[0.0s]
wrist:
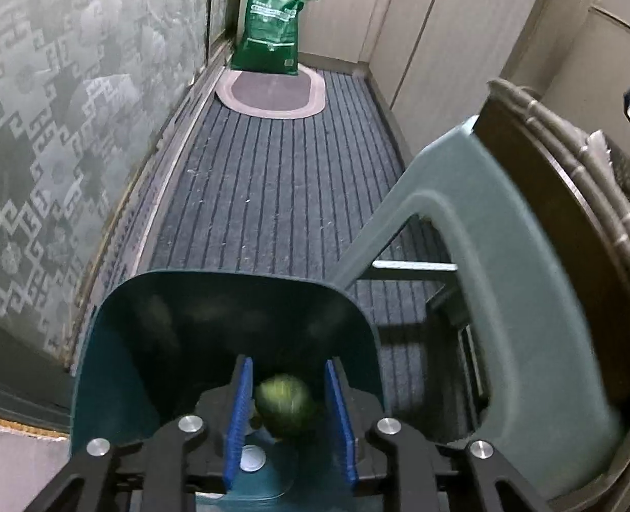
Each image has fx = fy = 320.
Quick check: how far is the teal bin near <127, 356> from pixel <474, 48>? 80 cm
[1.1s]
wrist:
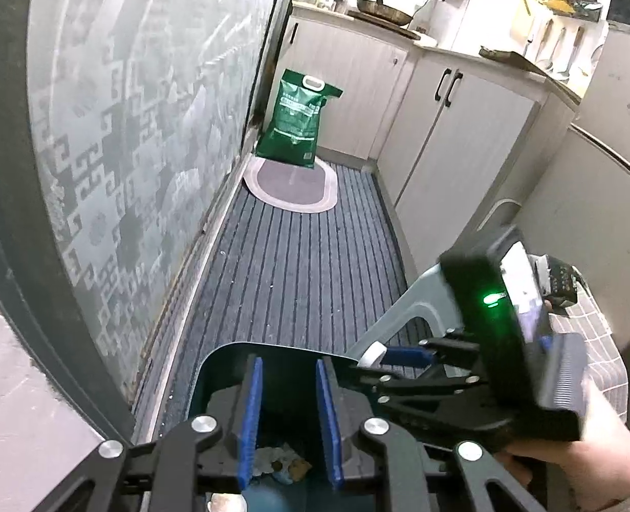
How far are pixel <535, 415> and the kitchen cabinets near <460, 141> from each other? 86 cm
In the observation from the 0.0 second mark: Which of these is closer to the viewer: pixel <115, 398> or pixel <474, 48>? Pixel <115, 398>
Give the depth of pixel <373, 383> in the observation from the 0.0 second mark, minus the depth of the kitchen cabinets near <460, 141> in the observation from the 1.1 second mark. -58 cm
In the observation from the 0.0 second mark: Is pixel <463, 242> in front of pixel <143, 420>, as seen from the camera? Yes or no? Yes
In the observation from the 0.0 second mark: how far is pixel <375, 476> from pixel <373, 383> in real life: 17 cm
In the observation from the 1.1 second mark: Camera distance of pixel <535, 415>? 11 cm
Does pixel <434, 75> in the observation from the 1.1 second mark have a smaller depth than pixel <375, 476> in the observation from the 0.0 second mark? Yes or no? No
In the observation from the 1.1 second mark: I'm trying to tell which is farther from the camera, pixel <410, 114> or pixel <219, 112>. Pixel <410, 114>
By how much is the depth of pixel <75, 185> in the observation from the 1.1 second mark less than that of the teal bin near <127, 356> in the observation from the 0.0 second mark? 7 cm
